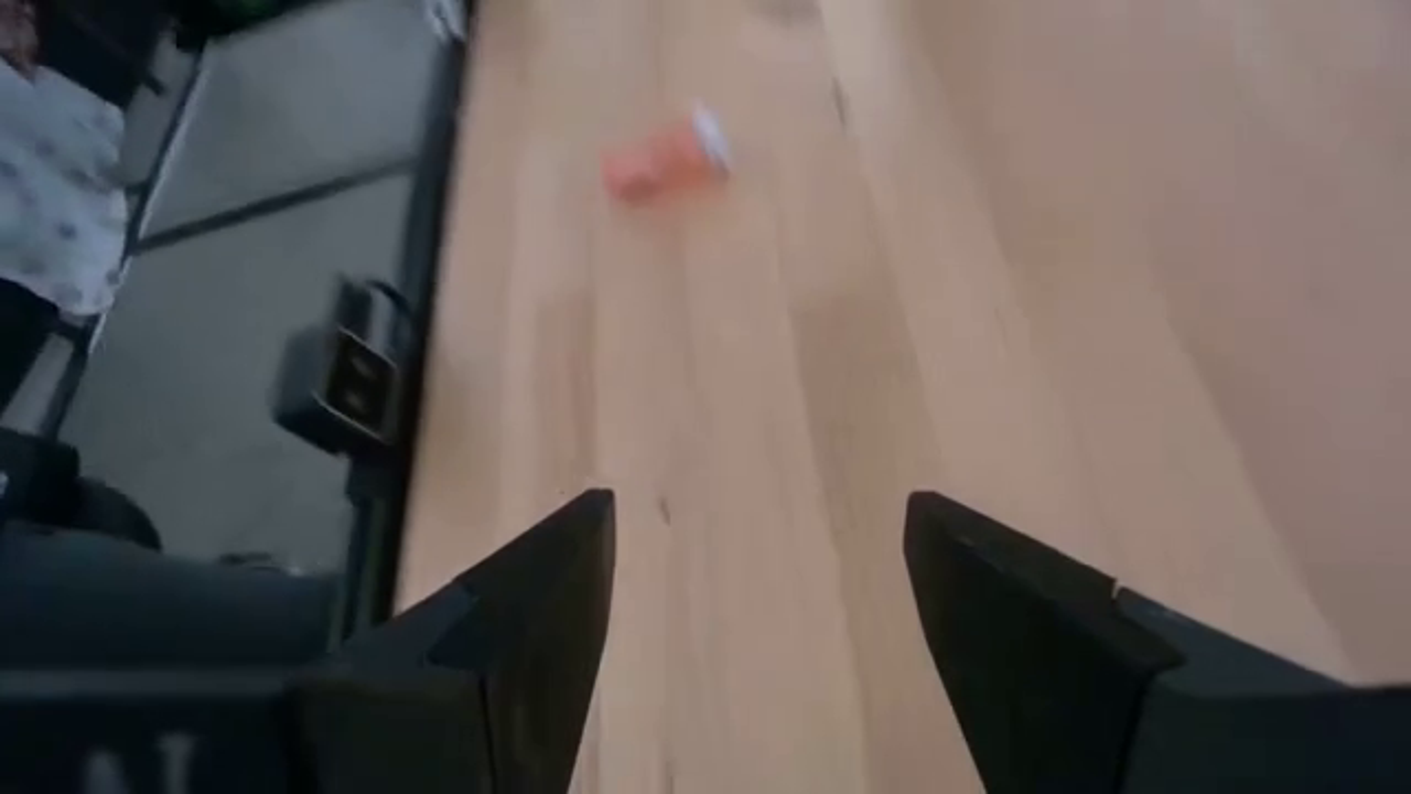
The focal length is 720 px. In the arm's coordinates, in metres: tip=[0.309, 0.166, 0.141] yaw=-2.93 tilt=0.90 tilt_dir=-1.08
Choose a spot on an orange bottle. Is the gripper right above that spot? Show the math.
Orange bottle: at (673, 162)
Spot straight below the gripper: (888, 661)
Error right in the image ≈ -0.080 m
Error up in the image ≈ 0.251 m
Image right, in the arm's axes = (cos(yaw), sin(yaw)) = (cos(-2.93), sin(-2.93)) = (-0.978, -0.210)
Image up, in the arm's axes = (-sin(yaw), cos(yaw)) = (0.210, -0.978)
Move = error right * image right + error up * image up = -0.080 * (-0.978, -0.210) + 0.251 * (0.210, -0.978) = (0.131, -0.229) m
Target = tip + move = (0.309, 0.166) + (0.131, -0.229) = (0.440, -0.063) m
Distance to move = sqrt(0.131^2 + (-0.229)^2) = 0.264 m
Lined up (within 0.02 m)? 0.264 >= 0.02, so no
